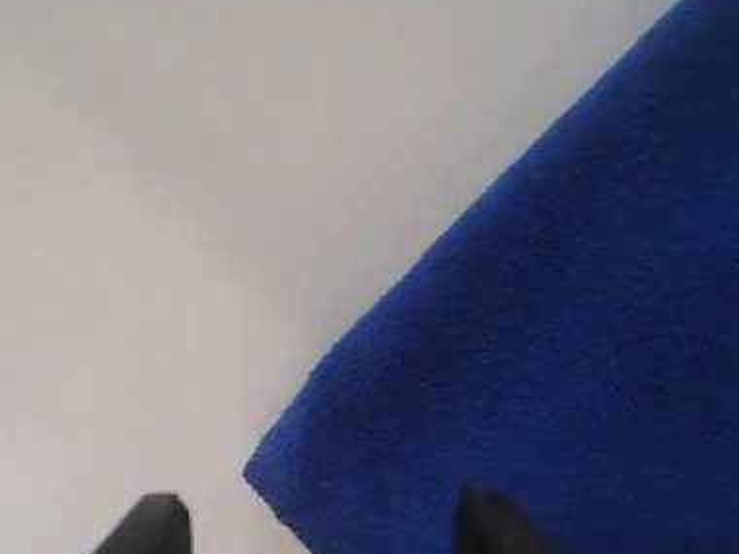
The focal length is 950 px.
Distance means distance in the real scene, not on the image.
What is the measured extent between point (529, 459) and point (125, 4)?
0.496 feet

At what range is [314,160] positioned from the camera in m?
0.228

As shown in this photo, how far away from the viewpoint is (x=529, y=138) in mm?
215

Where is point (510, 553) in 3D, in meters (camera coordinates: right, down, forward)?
(0.014, 0.028, 0.097)

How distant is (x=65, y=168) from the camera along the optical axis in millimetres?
241

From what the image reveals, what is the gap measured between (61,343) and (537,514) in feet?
0.398

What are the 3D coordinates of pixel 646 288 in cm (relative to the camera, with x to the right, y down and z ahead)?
(5.5, 0.2, 19.7)

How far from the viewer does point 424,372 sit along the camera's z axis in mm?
200

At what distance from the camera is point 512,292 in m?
0.201

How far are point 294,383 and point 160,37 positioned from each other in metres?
0.095

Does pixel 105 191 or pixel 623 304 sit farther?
pixel 105 191

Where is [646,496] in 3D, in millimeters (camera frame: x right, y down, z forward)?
(53, 43, 189)

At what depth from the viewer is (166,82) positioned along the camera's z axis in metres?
0.239

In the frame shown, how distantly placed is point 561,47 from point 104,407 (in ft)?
0.444

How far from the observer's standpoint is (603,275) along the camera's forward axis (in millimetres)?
199

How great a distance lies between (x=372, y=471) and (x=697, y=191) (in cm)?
8.7

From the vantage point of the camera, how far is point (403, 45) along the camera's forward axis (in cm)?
22.8

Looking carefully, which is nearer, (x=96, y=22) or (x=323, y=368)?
(x=323, y=368)

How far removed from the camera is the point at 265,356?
0.727ft

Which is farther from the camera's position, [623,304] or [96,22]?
[96,22]

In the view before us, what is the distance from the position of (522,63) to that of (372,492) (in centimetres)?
10.2
